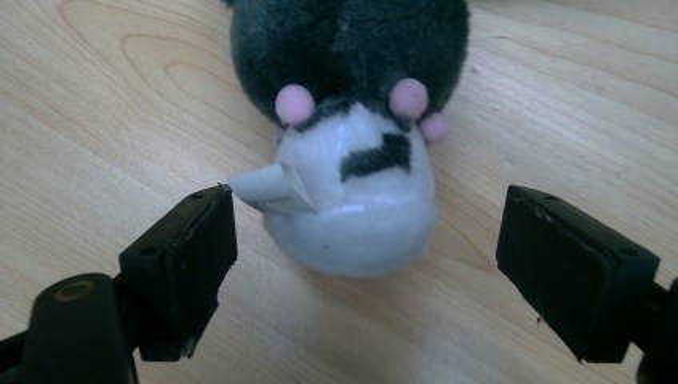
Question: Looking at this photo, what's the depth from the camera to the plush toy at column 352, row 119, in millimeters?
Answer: 89

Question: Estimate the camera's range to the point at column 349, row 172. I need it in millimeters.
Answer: 87

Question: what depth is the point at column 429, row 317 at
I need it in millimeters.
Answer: 140

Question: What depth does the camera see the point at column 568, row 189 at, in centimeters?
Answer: 13

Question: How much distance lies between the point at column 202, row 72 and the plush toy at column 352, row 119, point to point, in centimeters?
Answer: 8

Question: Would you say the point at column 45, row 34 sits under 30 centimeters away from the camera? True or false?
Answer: True.

